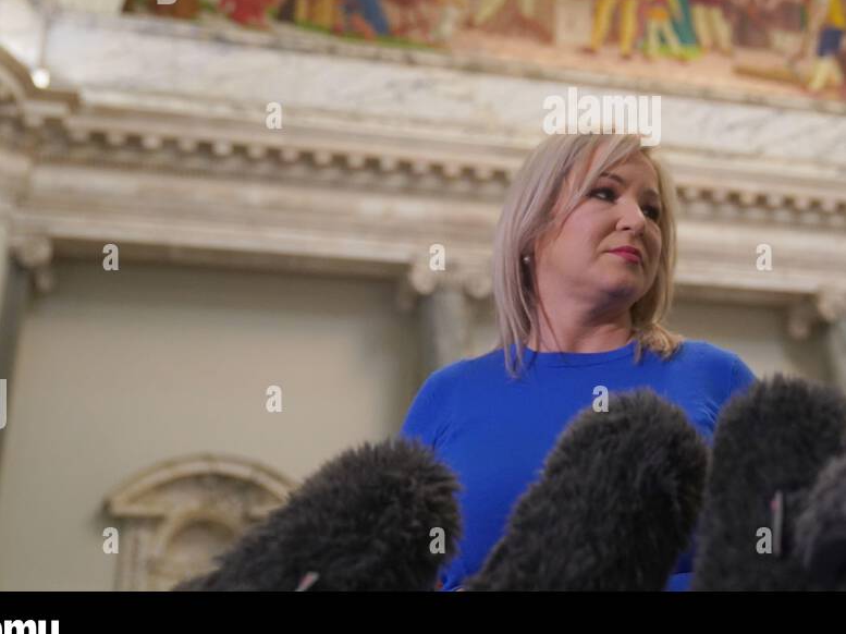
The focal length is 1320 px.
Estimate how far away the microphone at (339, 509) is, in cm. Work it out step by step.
Opposite edges: (177, 588), (436, 586)
Actual span across the line of sight ≈ 22.8 cm
Span in pixels = √((436 - 177)² + (588 - 586)²) = 259 px
Depth = focal length × actual span / span in pixels = 1320 × 22.8 / 259 = 116.2 cm
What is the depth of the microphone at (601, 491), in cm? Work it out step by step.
Opposite edges: (651, 392), (519, 592)
Actual span across the line of sight ≈ 20.9 cm
Span in pixels = √((651 - 519)² + (592 - 392)²) = 240 px
Depth = focal length × actual span / span in pixels = 1320 × 20.9 / 240 = 114.9 cm
